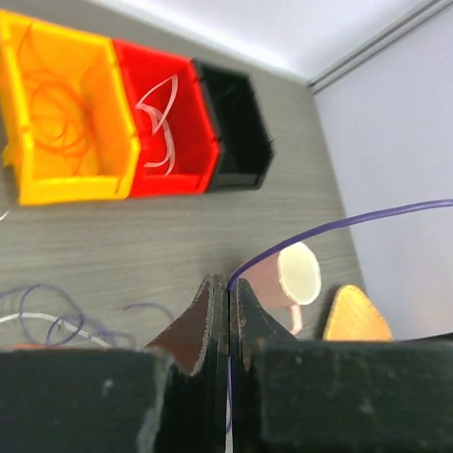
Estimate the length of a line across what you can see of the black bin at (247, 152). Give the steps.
Physical size ≈ 18.0 cm
Opposite edges: (229, 70), (241, 189)
Apparent size = √((241 − 229)² + (189 − 70)²) = 120 px
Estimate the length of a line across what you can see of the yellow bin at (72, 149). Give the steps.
Physical size ≈ 18.4 cm
Opposite edges: (42, 22), (81, 200)
Apparent size = √((81 − 42)² + (200 − 22)²) = 182 px
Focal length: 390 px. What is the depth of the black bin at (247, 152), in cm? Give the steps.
Distance = focal length × physical size ÷ apparent size = 390 × 18.0 ÷ 120 = 58.5 cm
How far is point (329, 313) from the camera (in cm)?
70.7
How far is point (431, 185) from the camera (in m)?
0.766
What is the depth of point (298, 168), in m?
0.774
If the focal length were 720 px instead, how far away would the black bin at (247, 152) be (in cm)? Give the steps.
Distance = focal length × physical size ÷ apparent size = 720 × 18.0 ÷ 120 = 108.0 cm
